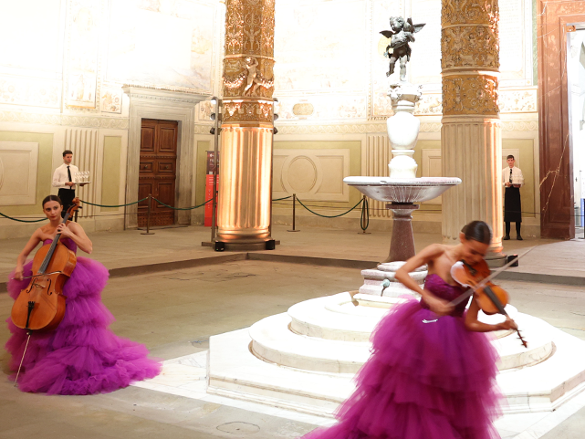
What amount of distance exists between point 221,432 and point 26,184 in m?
10.9

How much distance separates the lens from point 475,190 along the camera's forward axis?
801 centimetres

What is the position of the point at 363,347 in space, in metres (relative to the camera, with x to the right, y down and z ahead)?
(0.46, 0.79, 4.25)

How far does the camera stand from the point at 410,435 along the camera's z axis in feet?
7.56

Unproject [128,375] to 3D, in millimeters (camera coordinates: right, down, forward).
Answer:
(-906, 893, 4157)

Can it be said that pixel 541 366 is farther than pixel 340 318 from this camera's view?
No

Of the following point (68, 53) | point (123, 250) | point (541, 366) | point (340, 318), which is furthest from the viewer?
point (68, 53)

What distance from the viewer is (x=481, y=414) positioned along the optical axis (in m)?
2.35

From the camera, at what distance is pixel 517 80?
1293cm

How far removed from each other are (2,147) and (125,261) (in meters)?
4.72

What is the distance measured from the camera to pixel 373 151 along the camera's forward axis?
14.4m

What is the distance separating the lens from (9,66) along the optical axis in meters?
12.8

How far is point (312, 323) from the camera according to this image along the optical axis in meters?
4.63

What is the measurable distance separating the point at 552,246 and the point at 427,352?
9.49 metres

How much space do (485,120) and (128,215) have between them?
29.4ft

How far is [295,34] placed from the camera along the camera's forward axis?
15470mm

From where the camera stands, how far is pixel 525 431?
10.3 feet

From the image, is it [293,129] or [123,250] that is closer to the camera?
[123,250]

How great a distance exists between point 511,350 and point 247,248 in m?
7.10

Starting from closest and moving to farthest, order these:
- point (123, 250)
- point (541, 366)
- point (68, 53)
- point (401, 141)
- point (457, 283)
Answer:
point (457, 283) < point (541, 366) < point (401, 141) < point (123, 250) < point (68, 53)

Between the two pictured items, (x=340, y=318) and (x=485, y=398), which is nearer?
(x=485, y=398)

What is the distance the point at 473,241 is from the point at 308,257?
752 cm

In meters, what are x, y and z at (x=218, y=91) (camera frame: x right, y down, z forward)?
(-1.54, -2.86, 15.82)
